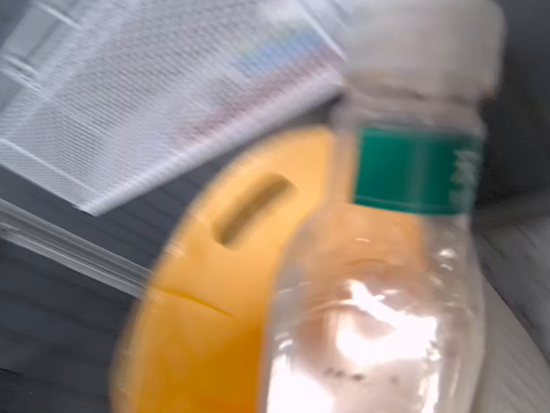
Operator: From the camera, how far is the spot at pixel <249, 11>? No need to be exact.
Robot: 28 cm
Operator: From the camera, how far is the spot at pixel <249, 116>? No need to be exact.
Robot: 29 cm
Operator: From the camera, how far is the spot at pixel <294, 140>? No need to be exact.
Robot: 35 cm
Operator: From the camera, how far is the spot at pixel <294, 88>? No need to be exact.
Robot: 27 cm
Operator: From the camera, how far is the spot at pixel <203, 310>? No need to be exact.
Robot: 42 cm
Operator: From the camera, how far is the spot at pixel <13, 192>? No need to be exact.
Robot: 74 cm
